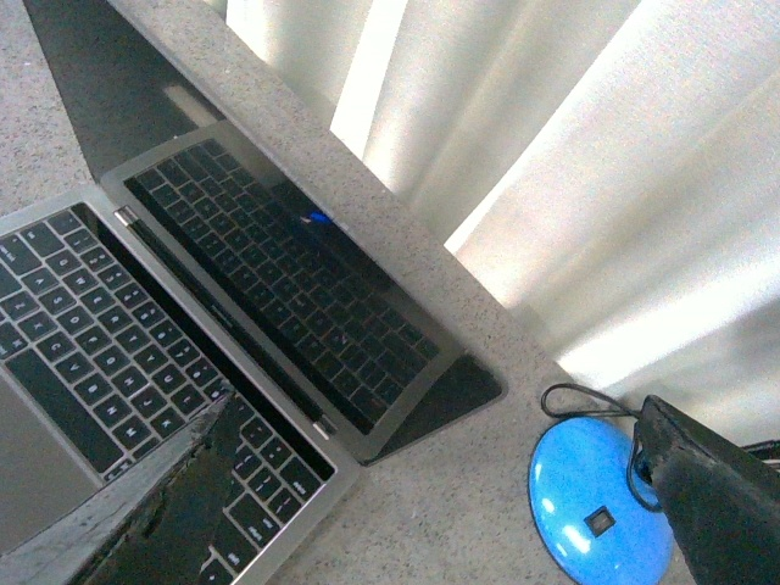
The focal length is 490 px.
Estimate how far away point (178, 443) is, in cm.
7.9
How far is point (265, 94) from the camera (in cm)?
50.1
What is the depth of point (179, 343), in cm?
33.8
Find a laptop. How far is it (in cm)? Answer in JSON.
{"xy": [172, 283], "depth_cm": 35.7}
